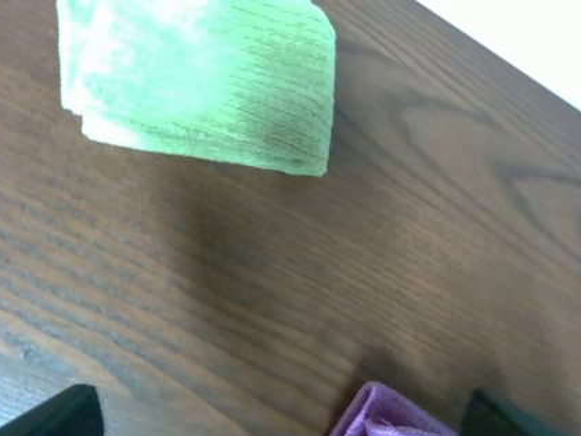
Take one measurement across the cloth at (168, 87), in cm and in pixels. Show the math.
True size: about 15.6 cm
Edge pixels: (61, 87), (332, 87)
Apparent size = 332 - 61 = 271 px
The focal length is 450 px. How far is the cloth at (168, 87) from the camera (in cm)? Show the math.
Distance = focal length * true size / apparent size = 450 * 15.6 / 271 = 25.9 cm
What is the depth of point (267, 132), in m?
0.262
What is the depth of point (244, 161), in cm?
28.3
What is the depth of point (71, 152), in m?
0.255
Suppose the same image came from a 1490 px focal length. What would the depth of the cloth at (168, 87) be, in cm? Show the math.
Distance = focal length * true size / apparent size = 1490 * 15.6 / 271 = 85.8 cm
